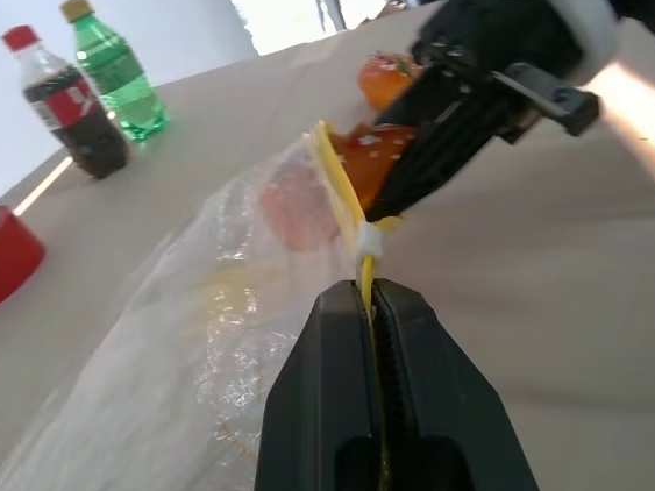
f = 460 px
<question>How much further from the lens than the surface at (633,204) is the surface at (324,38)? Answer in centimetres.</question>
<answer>41.9 cm</answer>
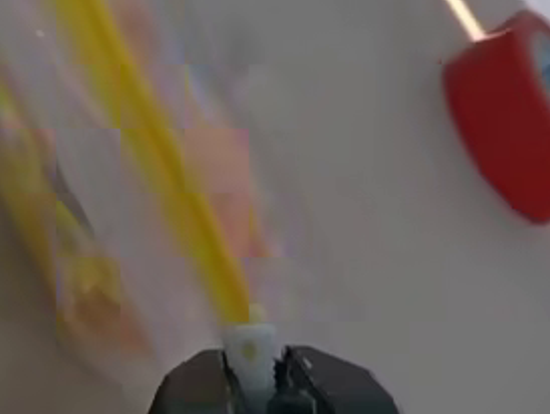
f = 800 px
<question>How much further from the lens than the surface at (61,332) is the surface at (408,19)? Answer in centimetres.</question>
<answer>27.9 cm</answer>
